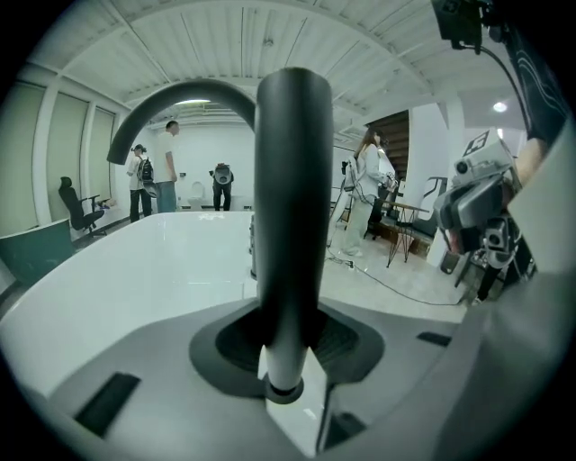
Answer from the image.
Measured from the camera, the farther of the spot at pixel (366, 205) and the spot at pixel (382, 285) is the spot at pixel (366, 205).
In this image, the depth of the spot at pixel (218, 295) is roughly 0.709 m.
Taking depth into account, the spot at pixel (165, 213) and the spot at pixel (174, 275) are 0.416 m apart.
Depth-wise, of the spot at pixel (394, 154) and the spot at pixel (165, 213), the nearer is the spot at pixel (165, 213).
